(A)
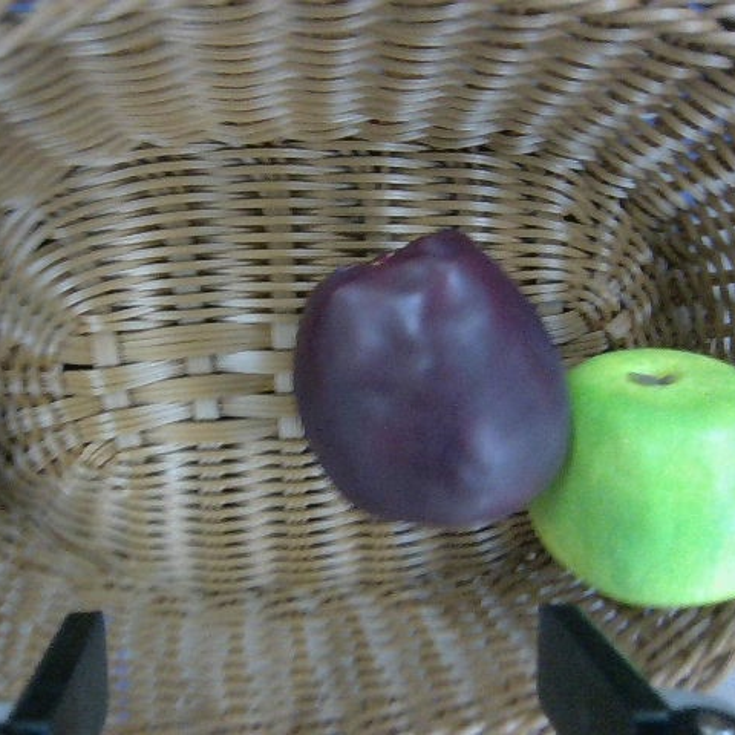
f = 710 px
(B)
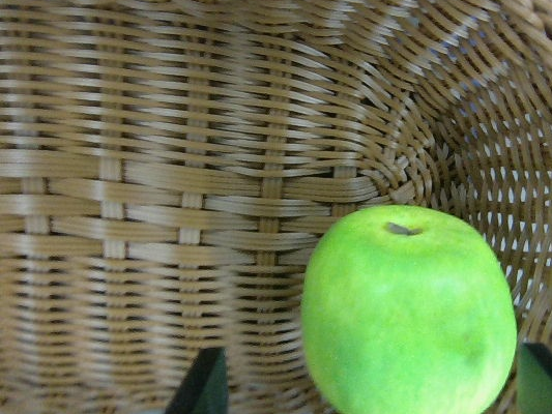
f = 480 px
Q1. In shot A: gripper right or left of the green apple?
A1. left

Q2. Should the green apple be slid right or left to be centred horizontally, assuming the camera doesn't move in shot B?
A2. left

